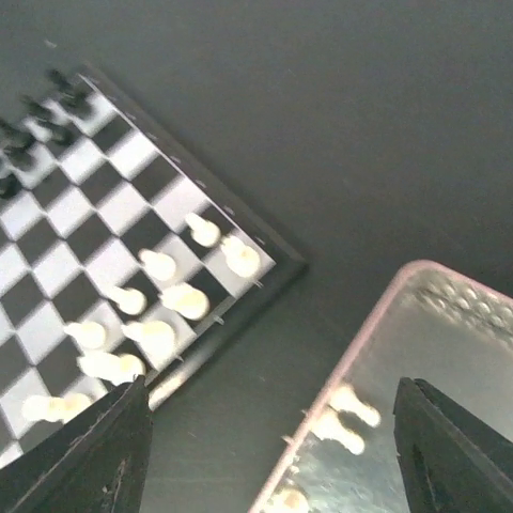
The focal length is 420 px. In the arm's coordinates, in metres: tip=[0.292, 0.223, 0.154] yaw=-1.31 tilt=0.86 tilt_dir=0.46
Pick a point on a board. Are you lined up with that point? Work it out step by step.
Board: at (33, 267)
Where the gripper would land, going straight down: (332, 418)
Error right in the image ≈ -0.205 m
Error up in the image ≈ 0.100 m
Image right, in the arm's axes = (cos(yaw), sin(yaw)) = (cos(-1.31), sin(-1.31)) = (0.258, -0.966)
Image up, in the arm's axes = (-sin(yaw), cos(yaw)) = (0.966, 0.258)
Move = error right × image right + error up × image up = -0.205 × (0.258, -0.966) + 0.100 × (0.966, 0.258) = (0.044, 0.224) m
New position = tip + move = (0.292, 0.223) + (0.044, 0.224) = (0.336, 0.447) m
Distance to move = √(0.044² + 0.224²) = 0.228 m
Lined up (within 0.02 m)? 0.228 ≥ 0.02, so no
